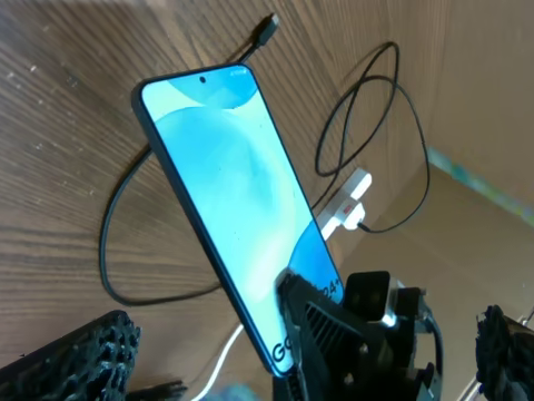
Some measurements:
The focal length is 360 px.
Prompt: To get the phone near (201, 110) straight ahead of the gripper, up or down in its camera view?
Response: up

Prompt: Does the phone near (201, 110) lie on the left-hand or right-hand side of the gripper?
Response: left

Prompt: how far till the fingertips are even with the phone near (201, 110)
Answer in cm.
Response: 10.4 cm

